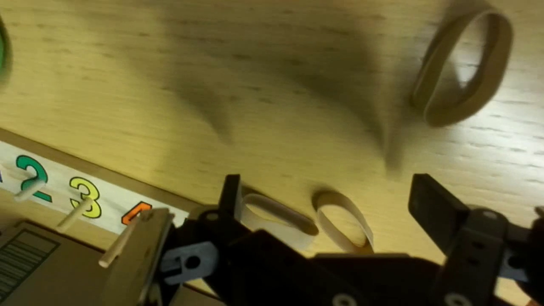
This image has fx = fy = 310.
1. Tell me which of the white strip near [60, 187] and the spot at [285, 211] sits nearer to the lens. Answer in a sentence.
Pretty sure it's the spot at [285, 211].
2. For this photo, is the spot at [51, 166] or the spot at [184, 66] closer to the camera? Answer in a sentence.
It looks like the spot at [184, 66] is nearer.
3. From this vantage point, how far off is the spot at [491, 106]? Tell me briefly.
Depth: 0.149 m.
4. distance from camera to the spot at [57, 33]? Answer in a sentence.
The depth is 0.183 m.
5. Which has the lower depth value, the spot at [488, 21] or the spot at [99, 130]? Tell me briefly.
the spot at [488, 21]
